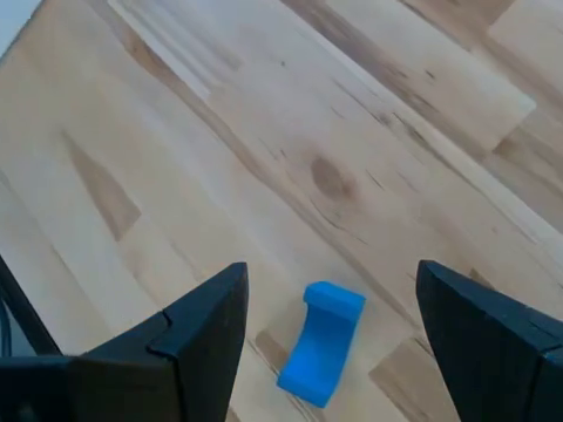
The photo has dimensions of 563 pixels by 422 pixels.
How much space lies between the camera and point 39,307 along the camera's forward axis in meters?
0.328

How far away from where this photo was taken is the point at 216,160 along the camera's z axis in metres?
0.274

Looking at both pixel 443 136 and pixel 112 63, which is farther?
pixel 112 63

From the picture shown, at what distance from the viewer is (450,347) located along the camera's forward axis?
84 mm

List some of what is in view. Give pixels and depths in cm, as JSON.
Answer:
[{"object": "arch block", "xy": [321, 341], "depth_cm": 22.5}]

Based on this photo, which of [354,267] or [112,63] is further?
[112,63]

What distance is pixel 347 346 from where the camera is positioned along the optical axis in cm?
22.1

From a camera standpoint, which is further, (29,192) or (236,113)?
(29,192)

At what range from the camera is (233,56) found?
10.80 inches

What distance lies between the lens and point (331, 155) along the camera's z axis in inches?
9.55

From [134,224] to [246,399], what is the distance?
0.152 m

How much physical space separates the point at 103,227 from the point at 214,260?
4.10 inches

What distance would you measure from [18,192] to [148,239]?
0.151 meters

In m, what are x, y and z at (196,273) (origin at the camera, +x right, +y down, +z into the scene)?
(-0.060, 0.045, 0.273)

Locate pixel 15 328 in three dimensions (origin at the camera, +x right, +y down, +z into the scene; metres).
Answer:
(-0.228, 0.102, 0.335)

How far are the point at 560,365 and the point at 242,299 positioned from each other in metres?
0.066

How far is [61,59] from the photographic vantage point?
0.340m

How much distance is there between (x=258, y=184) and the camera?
10.24 inches
